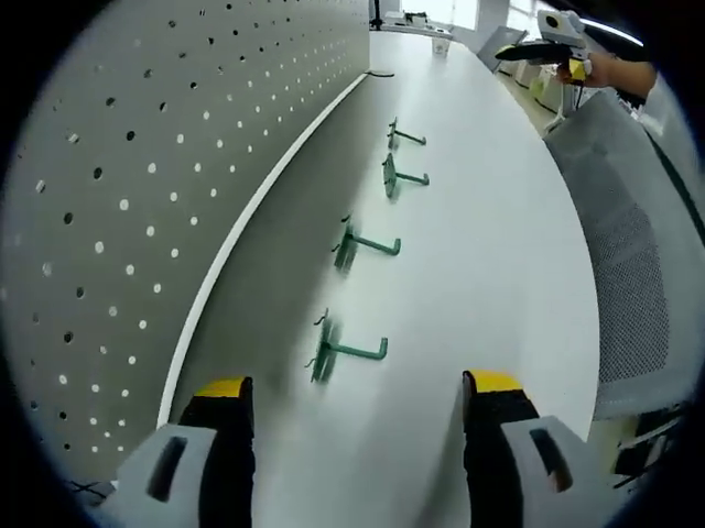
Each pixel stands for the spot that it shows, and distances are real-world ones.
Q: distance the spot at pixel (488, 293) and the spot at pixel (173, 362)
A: ~9.5 inches.
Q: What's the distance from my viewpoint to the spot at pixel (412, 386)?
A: ~5.0 inches.
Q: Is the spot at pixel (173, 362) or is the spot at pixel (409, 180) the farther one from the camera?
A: The spot at pixel (409, 180).
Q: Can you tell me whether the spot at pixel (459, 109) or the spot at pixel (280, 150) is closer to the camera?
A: The spot at pixel (280, 150).
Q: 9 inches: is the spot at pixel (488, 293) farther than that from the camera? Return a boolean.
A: False
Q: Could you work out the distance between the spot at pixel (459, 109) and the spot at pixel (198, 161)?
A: ~14.7 inches.
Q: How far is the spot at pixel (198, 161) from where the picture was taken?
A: ~4.5 inches.
